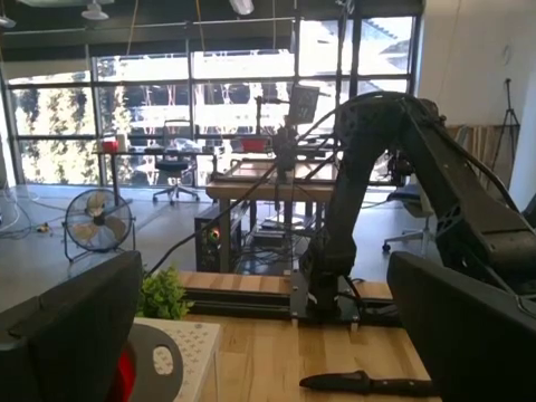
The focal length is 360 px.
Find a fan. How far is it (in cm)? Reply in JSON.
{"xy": [98, 219], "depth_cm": 312.4}
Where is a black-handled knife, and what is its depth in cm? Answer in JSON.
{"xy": [354, 381], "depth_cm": 50.6}
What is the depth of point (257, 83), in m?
4.377
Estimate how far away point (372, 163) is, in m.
0.534
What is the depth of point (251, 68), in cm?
437.7
